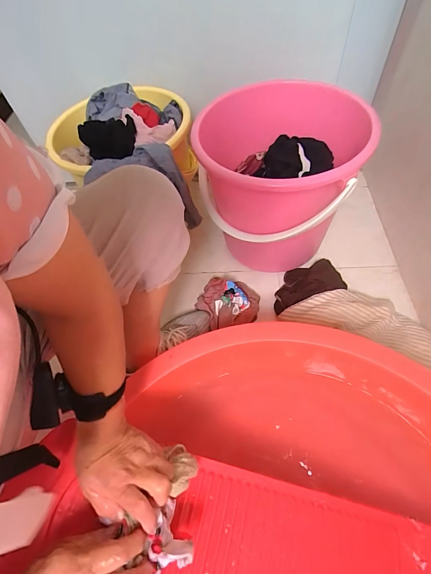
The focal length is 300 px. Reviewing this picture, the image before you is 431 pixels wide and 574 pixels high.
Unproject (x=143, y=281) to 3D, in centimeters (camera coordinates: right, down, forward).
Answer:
(-9.9, -0.8, 42.1)

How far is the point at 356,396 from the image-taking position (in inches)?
21.17

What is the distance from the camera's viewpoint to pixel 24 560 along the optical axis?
0.350m

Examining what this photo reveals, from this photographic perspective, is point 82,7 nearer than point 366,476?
No

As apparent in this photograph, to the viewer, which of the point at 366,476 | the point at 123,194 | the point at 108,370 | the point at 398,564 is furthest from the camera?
the point at 366,476

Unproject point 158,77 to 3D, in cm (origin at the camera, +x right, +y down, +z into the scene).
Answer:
(-19.8, -72.6, 104.9)

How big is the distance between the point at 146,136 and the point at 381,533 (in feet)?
2.575

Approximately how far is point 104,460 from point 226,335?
0.256m

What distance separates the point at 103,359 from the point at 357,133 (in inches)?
30.48

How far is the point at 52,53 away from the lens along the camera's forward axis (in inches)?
36.31

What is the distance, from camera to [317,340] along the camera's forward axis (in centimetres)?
50.7

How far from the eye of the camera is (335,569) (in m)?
0.402

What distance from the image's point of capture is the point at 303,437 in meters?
0.560

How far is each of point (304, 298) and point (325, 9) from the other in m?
0.634

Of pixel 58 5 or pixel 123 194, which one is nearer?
pixel 123 194

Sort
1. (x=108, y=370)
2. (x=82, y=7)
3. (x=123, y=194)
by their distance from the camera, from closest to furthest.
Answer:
1. (x=108, y=370)
2. (x=123, y=194)
3. (x=82, y=7)

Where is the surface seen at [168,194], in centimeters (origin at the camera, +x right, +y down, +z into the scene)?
(-6.2, -12.2, 39.7)

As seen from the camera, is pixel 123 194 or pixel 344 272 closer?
pixel 123 194

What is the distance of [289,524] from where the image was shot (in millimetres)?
413

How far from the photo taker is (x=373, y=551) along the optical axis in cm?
41.4

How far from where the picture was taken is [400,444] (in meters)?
0.506

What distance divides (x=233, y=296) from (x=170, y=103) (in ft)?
1.576

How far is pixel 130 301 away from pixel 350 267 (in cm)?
58.2
